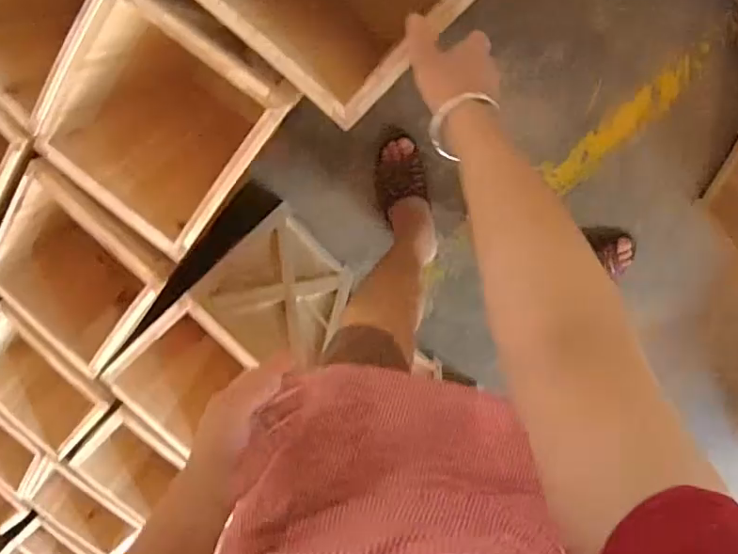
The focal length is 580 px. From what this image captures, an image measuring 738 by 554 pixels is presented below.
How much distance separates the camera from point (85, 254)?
87.8cm

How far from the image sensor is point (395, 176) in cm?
104.8

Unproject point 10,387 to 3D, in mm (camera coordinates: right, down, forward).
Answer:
(-693, 223, 955)

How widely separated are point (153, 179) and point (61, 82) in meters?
0.193

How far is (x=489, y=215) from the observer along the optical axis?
1.261 ft

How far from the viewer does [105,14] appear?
55.9 centimetres

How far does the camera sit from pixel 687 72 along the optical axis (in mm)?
910

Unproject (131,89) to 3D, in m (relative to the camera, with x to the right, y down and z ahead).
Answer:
(-0.337, -0.265, 0.745)

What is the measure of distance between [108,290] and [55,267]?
10.1 cm

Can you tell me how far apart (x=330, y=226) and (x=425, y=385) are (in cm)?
54.7

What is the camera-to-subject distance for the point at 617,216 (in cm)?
101.6

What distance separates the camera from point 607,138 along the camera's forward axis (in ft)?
3.187

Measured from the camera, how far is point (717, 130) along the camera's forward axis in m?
0.931

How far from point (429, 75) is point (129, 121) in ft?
1.523

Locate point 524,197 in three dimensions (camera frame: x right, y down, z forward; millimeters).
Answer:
(103, -52, 371)

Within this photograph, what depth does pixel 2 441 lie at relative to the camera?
3.346 feet
